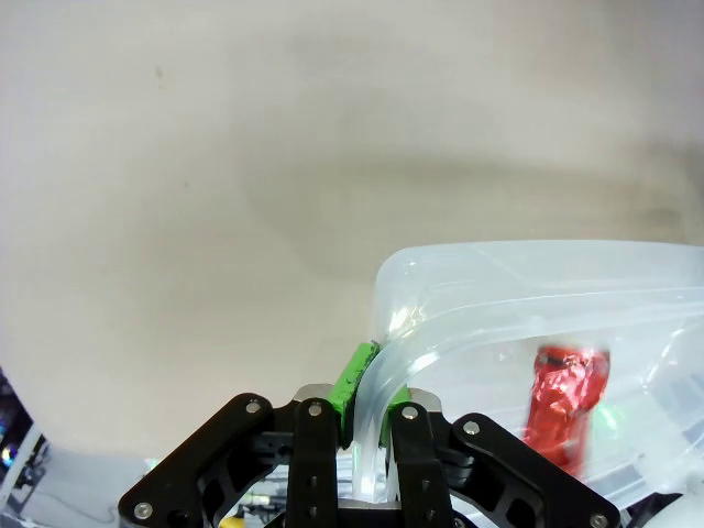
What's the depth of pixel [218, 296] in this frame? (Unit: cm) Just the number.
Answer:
33.7
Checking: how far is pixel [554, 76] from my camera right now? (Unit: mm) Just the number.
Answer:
272
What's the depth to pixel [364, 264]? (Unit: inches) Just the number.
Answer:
13.2
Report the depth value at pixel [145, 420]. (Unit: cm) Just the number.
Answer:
40.2
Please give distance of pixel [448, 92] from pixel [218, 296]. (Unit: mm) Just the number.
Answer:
254
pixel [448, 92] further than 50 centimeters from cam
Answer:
no
